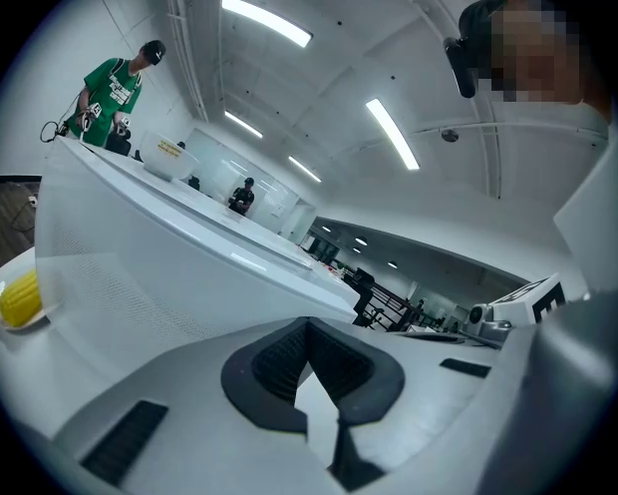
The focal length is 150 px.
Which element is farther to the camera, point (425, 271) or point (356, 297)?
point (425, 271)

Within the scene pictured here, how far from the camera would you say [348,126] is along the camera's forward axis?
283.4cm

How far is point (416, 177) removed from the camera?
2976 mm

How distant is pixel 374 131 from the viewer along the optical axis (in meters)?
2.59

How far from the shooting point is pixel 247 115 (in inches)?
141.90

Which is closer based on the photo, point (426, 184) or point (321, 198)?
point (426, 184)

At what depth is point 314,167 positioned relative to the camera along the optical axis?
5.05 m

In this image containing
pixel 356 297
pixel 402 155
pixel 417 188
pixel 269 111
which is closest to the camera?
pixel 356 297

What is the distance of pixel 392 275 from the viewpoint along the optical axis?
21.837 feet

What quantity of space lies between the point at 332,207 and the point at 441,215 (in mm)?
3488

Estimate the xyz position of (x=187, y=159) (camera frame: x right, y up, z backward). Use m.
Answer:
(-0.170, 0.123, -0.158)

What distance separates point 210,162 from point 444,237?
6.35 meters

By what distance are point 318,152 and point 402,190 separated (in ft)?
9.38

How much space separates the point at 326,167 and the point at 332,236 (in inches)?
108.93

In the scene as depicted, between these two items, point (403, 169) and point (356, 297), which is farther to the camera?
point (403, 169)

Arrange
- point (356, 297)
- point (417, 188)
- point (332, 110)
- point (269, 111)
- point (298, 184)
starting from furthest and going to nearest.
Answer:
point (298, 184), point (269, 111), point (417, 188), point (332, 110), point (356, 297)

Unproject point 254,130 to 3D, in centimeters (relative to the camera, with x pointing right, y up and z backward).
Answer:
(-146.9, 318.8, -333.0)

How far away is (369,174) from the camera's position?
13.514ft

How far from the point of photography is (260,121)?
12.608ft

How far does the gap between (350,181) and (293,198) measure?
2135 mm

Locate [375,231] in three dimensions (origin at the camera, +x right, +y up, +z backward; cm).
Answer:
(167.0, 41.1, -360.9)

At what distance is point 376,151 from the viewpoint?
3.09 m

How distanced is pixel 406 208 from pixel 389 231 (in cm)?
66.7
